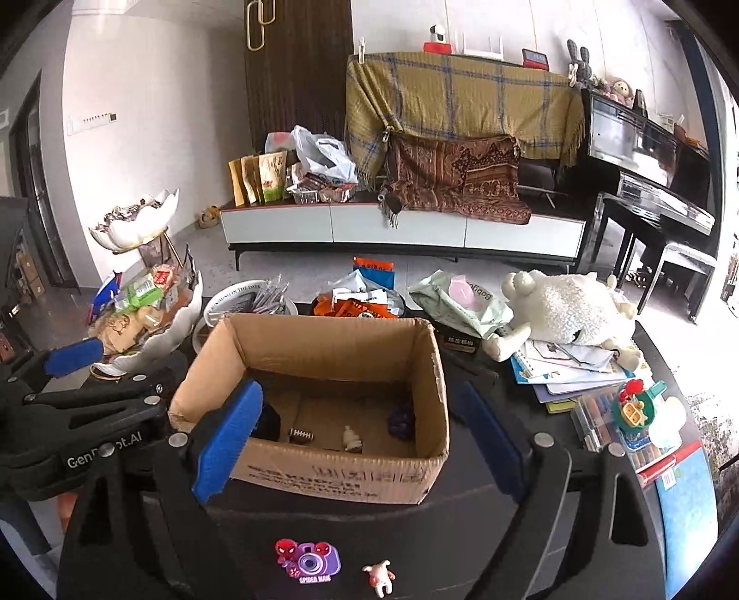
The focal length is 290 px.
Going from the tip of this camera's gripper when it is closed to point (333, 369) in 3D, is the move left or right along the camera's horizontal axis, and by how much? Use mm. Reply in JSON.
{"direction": "left", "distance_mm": 32}

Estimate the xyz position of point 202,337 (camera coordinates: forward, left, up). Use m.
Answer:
(0.450, 0.286, -0.066)

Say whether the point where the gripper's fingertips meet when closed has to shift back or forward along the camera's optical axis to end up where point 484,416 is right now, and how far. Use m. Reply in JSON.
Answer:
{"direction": "back", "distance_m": 0.039}

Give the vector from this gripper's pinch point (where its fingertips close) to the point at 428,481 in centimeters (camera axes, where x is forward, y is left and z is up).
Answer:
(5.8, -5.1, -10.7)

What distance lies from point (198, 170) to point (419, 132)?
240.3cm

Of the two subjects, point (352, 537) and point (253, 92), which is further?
point (253, 92)

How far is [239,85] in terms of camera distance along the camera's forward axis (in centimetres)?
260.2

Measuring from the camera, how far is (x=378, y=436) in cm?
31.9

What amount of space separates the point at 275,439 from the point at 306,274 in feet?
4.205

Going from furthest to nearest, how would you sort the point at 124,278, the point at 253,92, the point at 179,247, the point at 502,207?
the point at 179,247 > the point at 124,278 > the point at 253,92 > the point at 502,207

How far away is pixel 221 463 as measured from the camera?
0.076 meters

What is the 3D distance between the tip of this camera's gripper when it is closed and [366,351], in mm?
167

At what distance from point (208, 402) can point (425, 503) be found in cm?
26.0

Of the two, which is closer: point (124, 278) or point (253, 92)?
point (253, 92)

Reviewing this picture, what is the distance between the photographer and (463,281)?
404 millimetres

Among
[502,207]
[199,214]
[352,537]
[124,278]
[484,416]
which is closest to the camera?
[484,416]

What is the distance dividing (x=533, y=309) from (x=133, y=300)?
2.108 ft

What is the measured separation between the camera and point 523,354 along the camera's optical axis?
0.381 m

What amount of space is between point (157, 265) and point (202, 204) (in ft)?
8.738

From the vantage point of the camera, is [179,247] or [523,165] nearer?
[523,165]

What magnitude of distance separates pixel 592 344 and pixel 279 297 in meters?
0.543

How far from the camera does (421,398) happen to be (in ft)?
0.842

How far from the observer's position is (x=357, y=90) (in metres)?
1.115

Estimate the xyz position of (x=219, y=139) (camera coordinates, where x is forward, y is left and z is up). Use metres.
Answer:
(2.608, 1.653, 1.869)

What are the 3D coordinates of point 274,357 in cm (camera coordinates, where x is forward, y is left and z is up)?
(31.4, 10.1, -6.7)

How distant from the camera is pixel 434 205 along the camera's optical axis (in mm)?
1215

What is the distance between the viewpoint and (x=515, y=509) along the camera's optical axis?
0.223 meters
